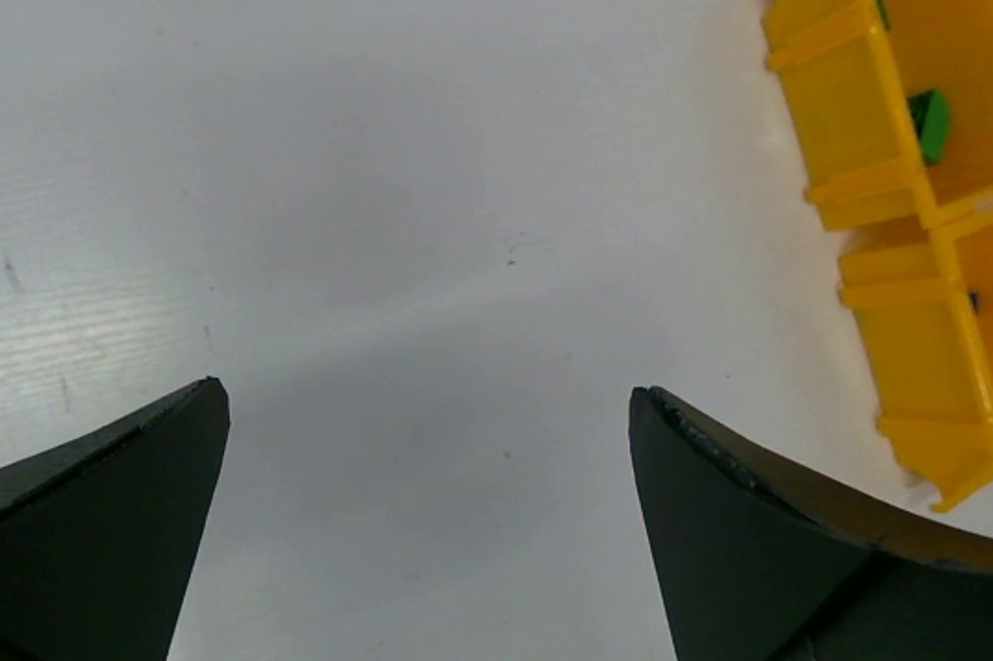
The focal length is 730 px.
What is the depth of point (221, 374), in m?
0.34
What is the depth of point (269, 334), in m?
0.35
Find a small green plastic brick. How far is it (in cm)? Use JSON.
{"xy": [929, 108], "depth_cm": 46.4}
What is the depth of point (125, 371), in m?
0.32
